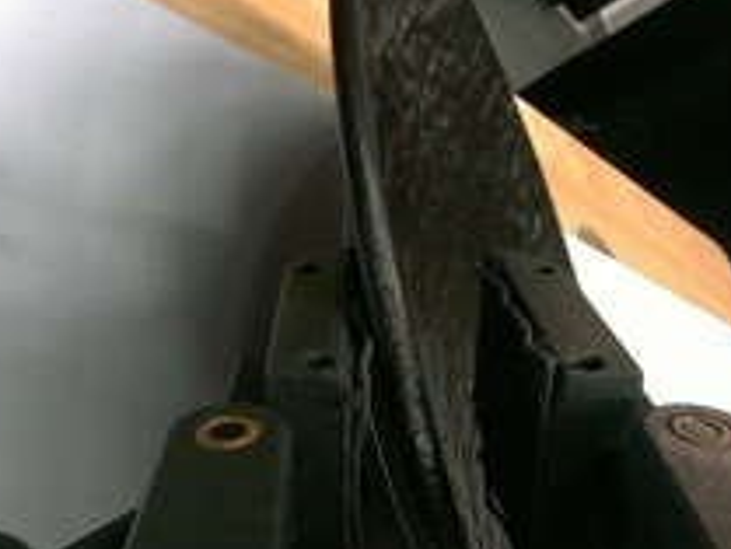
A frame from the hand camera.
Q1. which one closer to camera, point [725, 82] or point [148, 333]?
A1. point [148, 333]

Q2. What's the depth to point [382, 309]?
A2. around 8.7 centimeters

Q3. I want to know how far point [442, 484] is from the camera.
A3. around 7.9 centimeters

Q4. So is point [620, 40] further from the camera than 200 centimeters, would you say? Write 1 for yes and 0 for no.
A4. 0

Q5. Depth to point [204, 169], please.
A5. around 17.1 centimeters

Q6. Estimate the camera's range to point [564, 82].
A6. around 141.6 centimeters

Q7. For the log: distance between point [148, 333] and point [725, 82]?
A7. around 134.4 centimeters

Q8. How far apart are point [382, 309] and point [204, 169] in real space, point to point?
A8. around 9.6 centimeters

